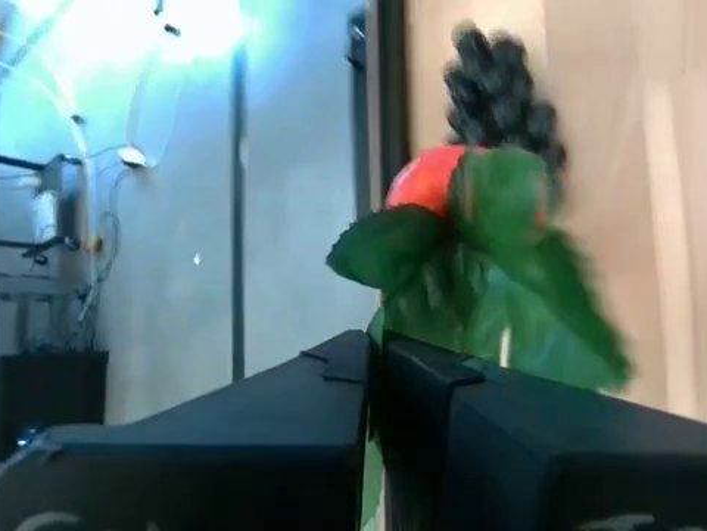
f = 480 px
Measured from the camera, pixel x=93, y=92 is 106.2 inches away.
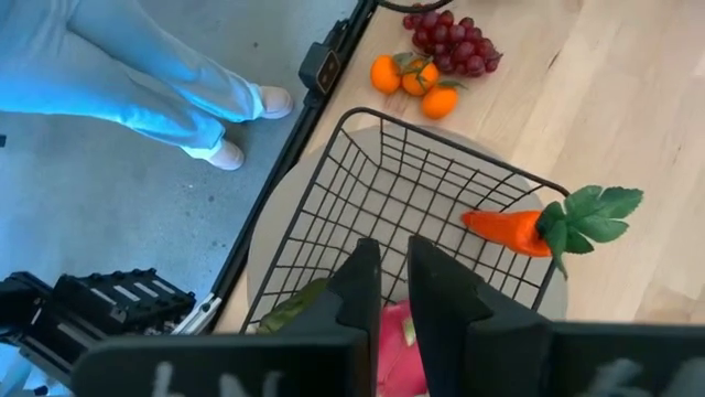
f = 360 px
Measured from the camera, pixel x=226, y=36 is 52.6 inches away.
